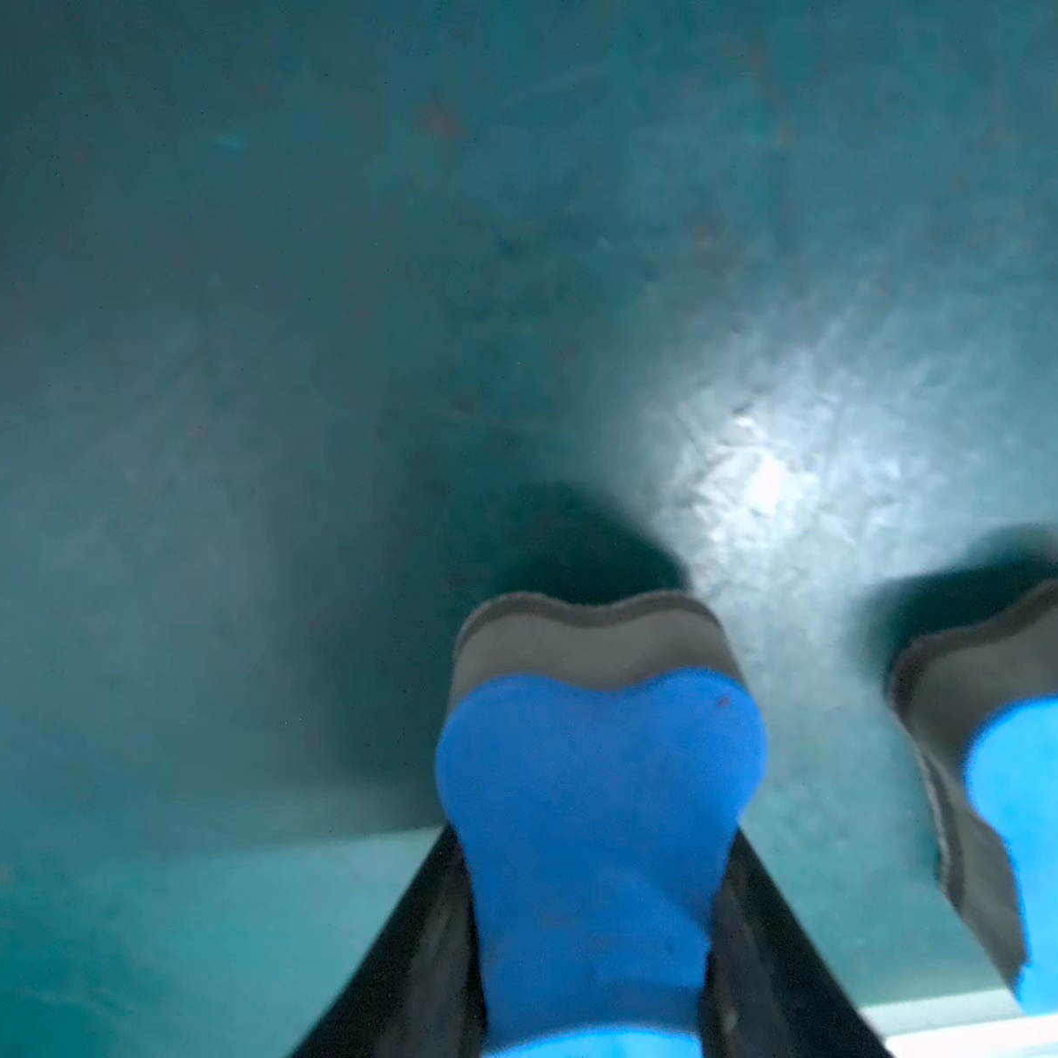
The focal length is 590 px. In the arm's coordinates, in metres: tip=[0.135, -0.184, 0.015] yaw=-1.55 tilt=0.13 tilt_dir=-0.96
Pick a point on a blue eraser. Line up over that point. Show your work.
Blue eraser: at (599, 805)
Where the gripper would land: (594, 848)
Error right in the picture ≈ -0.001 m
Error up in the picture ≈ 0.025 m
Picture right, in the arm's axes = (cos(yaw), sin(yaw)) = (cos(-1.55), sin(-1.55)) = (0.021, -1.000)
Picture up, in the arm's axes = (-sin(yaw), cos(yaw)) = (1.000, 0.021)
Move = error right * picture right + error up * picture up = -0.001 * (0.021, -1.000) + 0.025 * (1.000, 0.021) = (0.025, 0.002) m
New position = tip + move = (0.135, -0.184) + (0.025, 0.002) = (0.160, -0.182) m
Length of the move = sqrt(0.025^2 + 0.002^2) = 0.025 m
Lined up before moving (within 0.02 m)? 0.025 >= 0.02, so no
